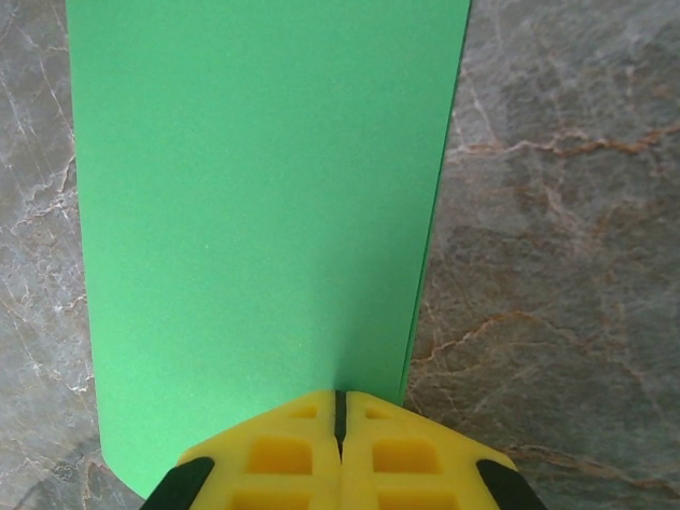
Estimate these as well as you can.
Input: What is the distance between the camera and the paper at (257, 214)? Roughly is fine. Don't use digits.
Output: nine centimetres
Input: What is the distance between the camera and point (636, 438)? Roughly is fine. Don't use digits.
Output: seven centimetres
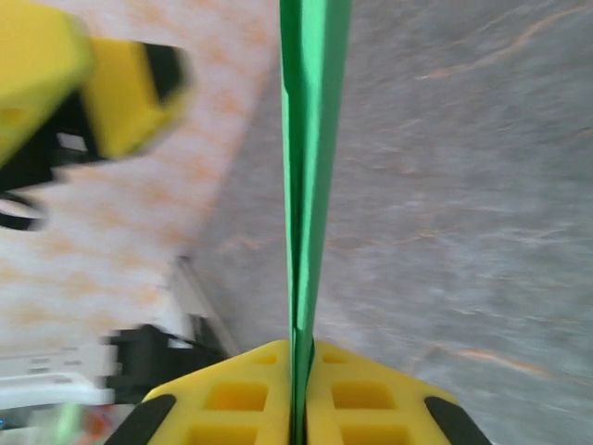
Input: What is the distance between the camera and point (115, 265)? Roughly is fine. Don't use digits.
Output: sixty-nine centimetres
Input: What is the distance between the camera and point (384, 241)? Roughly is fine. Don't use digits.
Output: thirty-five centimetres
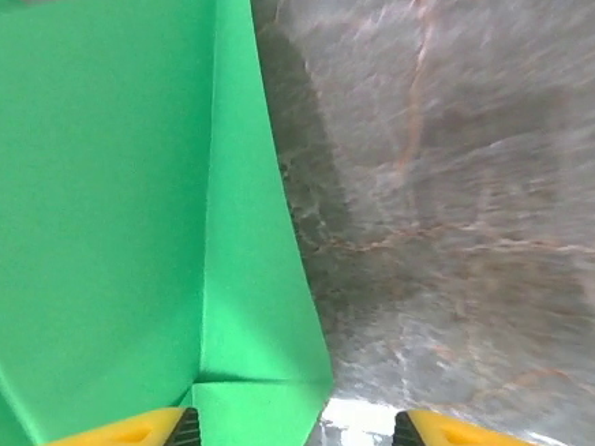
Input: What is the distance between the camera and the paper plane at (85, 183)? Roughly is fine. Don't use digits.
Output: eleven centimetres
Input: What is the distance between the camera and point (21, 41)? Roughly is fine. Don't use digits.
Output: nine centimetres
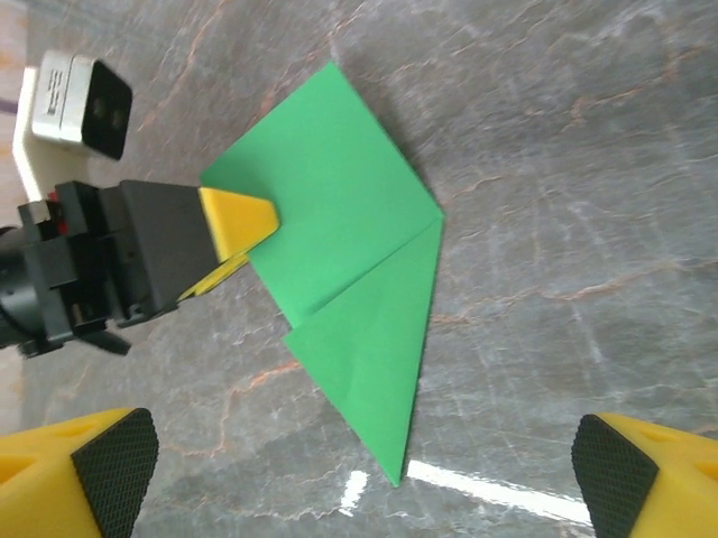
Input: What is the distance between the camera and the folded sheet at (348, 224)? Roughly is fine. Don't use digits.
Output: twenty-two centimetres
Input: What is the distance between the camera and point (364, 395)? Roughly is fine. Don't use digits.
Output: twenty-two centimetres
